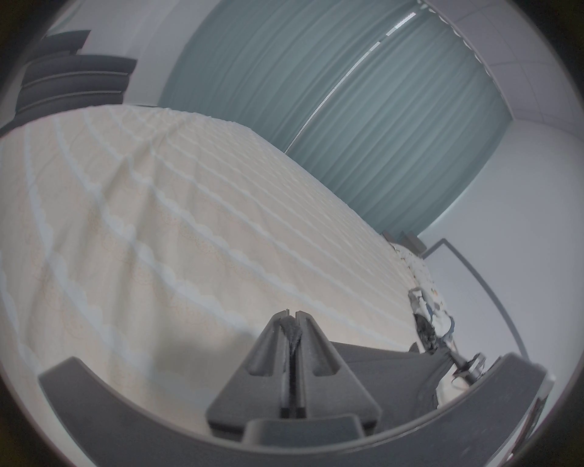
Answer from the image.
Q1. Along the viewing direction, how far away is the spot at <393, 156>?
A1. 1.24 m

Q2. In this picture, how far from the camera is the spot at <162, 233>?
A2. 0.15 m

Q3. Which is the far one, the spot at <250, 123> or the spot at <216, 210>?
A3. The spot at <250, 123>

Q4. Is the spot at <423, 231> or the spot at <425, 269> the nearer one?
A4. The spot at <425, 269>

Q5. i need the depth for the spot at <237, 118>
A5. 1.26 m

